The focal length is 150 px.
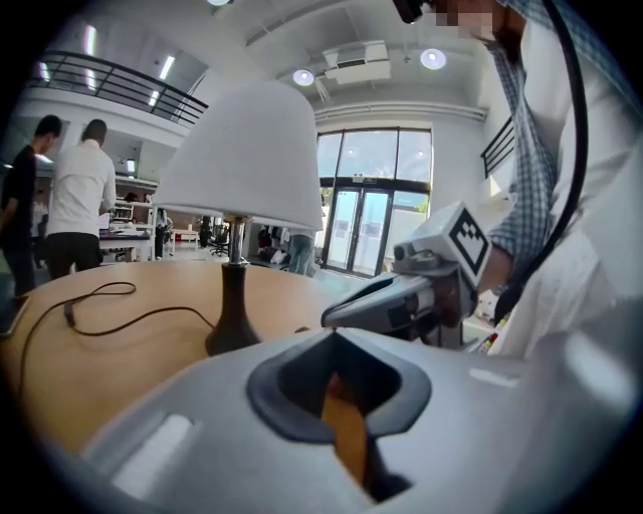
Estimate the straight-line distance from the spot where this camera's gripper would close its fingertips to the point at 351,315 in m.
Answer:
0.015

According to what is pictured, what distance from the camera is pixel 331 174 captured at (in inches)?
144.52

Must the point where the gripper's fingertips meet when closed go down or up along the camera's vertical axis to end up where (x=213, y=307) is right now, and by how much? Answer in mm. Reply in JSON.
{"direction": "down", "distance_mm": 56}

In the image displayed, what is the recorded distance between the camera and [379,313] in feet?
0.365

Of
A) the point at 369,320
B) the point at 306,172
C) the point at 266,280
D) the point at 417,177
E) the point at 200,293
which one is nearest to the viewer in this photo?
the point at 369,320

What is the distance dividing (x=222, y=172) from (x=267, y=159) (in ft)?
0.132

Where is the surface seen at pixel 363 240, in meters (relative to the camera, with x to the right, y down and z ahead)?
(0.860, -0.371, 3.568)

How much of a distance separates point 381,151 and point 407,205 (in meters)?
1.512

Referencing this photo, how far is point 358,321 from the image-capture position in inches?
4.53

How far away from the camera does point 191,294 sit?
28.3 cm

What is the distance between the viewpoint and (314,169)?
15.6cm

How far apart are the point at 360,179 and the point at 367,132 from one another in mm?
1398

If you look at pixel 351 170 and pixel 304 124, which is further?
pixel 351 170

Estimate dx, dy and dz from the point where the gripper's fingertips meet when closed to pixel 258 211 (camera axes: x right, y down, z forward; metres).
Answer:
(-0.063, -0.089, 0.001)

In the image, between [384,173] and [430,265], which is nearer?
[430,265]

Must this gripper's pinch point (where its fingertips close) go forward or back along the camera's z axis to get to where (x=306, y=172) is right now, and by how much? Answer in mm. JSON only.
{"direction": "forward", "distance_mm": 34}

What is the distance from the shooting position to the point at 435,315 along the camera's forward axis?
113 millimetres

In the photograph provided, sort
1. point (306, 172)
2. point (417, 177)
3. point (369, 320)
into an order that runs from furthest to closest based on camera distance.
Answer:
point (417, 177), point (306, 172), point (369, 320)

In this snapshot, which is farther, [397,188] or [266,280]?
[397,188]

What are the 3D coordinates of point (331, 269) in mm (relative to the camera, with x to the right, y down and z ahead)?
(93, 354, 3848)

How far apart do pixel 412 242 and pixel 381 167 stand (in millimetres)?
3892

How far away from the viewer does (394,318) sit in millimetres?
109

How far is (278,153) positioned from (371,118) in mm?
4480

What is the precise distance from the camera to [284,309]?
33.1 cm

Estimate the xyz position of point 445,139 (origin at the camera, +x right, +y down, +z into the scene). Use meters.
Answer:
(2.613, -2.594, 2.317)

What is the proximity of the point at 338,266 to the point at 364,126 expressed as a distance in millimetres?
3779

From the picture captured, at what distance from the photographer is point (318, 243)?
3980 millimetres
